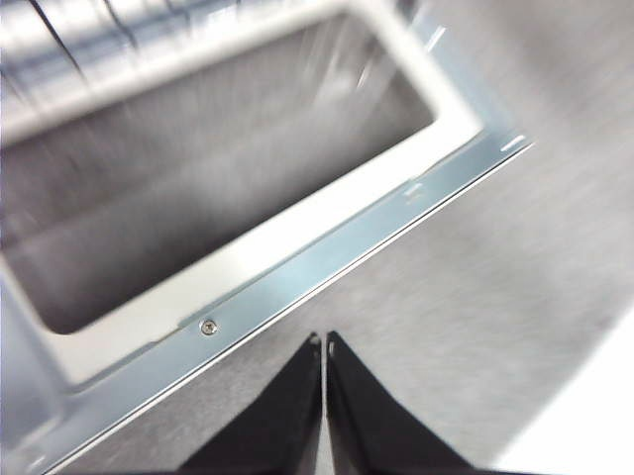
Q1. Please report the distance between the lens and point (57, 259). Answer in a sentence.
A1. From the lens, point (57, 259) is about 8.6 in away.

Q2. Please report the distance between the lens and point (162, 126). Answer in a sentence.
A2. From the lens, point (162, 126) is about 10.0 in away.

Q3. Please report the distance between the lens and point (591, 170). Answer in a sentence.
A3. From the lens, point (591, 170) is about 13.4 in away.

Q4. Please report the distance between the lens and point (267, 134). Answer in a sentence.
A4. From the lens, point (267, 134) is about 10.7 in away.

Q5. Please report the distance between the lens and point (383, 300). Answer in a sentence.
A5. From the lens, point (383, 300) is about 10.2 in away.

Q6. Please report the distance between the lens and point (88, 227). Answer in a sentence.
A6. From the lens, point (88, 227) is about 9.0 in away.

